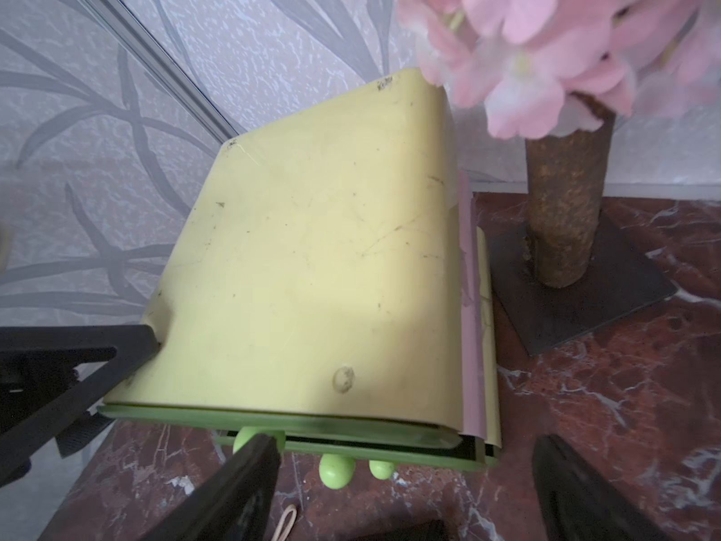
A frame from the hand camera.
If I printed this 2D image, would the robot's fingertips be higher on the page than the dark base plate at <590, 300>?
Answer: No.
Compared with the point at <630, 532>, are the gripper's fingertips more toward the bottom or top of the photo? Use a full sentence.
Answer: The gripper's fingertips are closer to the top edge than the point at <630, 532>.
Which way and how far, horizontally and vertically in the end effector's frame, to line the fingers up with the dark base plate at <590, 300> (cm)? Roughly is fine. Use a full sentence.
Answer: To line the gripper up with the dark base plate at <590, 300> in its own frame, it should move 18 cm to the right and 7 cm down.
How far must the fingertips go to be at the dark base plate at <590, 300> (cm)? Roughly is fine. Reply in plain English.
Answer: Straight-line range from the fingertips to the dark base plate at <590, 300>: 28 cm.
